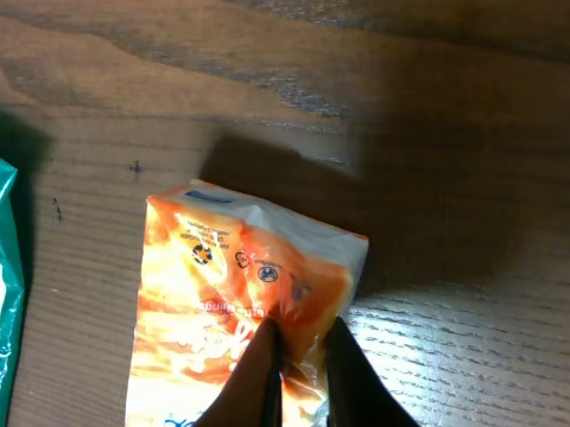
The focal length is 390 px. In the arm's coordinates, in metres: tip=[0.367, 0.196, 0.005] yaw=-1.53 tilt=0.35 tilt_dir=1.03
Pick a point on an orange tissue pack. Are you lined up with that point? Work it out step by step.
Orange tissue pack: at (246, 262)
Spot straight below the gripper: (293, 353)
Error right in the picture ≈ -0.010 m
Error up in the picture ≈ 0.024 m
Picture right, in the arm's axes = (cos(yaw), sin(yaw)) = (cos(-1.53), sin(-1.53)) = (0.041, -0.999)
Picture up, in the arm's axes = (-sin(yaw), cos(yaw)) = (0.999, 0.041)
Move = error right * picture right + error up * picture up = -0.010 * (0.041, -0.999) + 0.024 * (0.999, 0.041) = (0.024, 0.011) m
New position = tip + move = (0.367, 0.196) + (0.024, 0.011) = (0.391, 0.207) m
Distance to move = sqrt(0.024^2 + 0.011^2) = 0.026 m
Lined up (within 0.02 m)? 0.026 >= 0.02, so no
